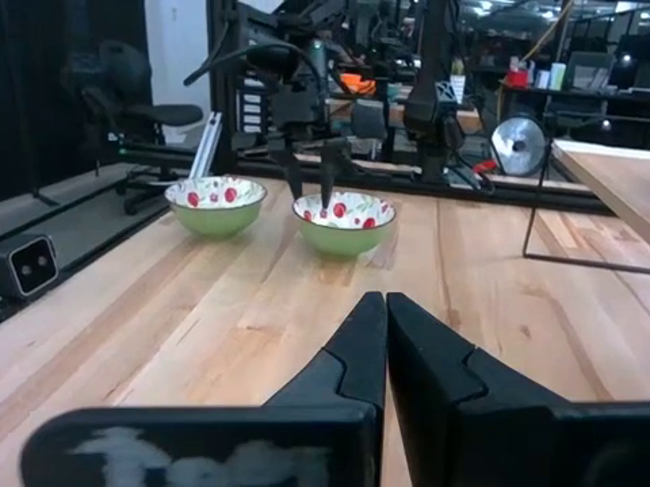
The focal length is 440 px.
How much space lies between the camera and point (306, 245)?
21.54 inches

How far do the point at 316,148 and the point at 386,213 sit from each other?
4.54 inches

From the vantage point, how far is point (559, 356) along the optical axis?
1.204 ft

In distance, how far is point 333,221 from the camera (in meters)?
0.565

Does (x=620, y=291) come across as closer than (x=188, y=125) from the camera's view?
Yes

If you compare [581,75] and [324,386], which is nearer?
[324,386]

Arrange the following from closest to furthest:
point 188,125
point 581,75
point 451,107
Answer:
point 451,107 → point 188,125 → point 581,75

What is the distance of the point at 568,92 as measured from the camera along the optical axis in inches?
129.79

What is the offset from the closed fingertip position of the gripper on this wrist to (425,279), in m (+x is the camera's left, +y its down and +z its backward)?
(-0.095, 0.021, -0.374)

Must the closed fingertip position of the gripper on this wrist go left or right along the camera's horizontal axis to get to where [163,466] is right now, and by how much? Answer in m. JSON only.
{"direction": "left", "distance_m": 0.030}

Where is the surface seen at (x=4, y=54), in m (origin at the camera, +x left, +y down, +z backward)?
(1.706, -1.010, -2.448)

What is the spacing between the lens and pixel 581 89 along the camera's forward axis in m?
3.272

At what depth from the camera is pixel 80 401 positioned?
12.15 inches

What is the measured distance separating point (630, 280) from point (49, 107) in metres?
3.152

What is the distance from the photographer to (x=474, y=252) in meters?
0.549

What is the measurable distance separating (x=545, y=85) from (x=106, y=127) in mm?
3430

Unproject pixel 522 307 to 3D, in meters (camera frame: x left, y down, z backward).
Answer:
(-0.202, 0.066, -0.437)

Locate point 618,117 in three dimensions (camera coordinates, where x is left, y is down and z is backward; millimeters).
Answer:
(-2285, -987, -3259)

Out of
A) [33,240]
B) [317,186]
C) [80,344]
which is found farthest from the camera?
[317,186]

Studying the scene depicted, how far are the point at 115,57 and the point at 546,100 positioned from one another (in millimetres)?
3033

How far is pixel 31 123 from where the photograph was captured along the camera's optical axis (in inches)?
105.39

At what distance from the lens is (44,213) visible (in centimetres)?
259.9

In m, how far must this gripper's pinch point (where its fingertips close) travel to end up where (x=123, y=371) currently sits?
0.294

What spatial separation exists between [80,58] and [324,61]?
258.6 centimetres

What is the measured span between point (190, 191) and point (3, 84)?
8.468 ft

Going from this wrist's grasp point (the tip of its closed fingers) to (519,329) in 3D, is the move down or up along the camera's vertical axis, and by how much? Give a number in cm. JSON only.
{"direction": "down", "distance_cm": 6.2}
